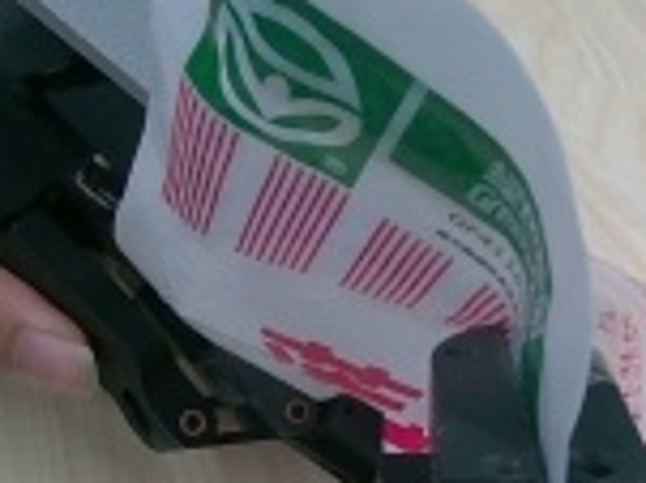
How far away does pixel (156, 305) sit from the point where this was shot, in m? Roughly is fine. 0.19 m
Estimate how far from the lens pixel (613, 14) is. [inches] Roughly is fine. 14 in
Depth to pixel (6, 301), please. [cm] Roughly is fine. 19 cm
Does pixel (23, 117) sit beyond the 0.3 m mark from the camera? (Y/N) N
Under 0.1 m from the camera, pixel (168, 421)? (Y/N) N
